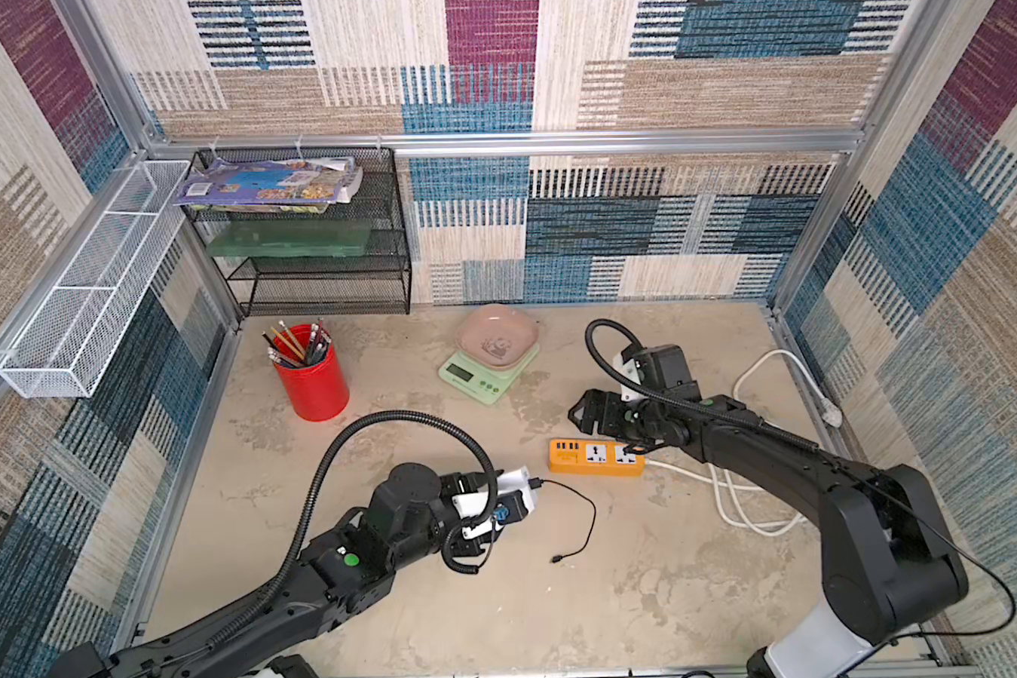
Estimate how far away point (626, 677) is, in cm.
80.6
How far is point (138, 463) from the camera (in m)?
0.93
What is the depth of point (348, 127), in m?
0.95
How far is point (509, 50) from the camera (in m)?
0.85
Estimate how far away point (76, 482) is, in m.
0.79
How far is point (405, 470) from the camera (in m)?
0.61
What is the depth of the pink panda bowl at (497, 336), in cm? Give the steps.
Edges: (457, 336), (537, 336)
Physical size: about 15.7 cm
Apparent size = 537 - 457 = 80 px
Focal length: about 570 px
Depth = focal length * physical size / apparent size = 570 * 15.7 / 80 = 111.9 cm
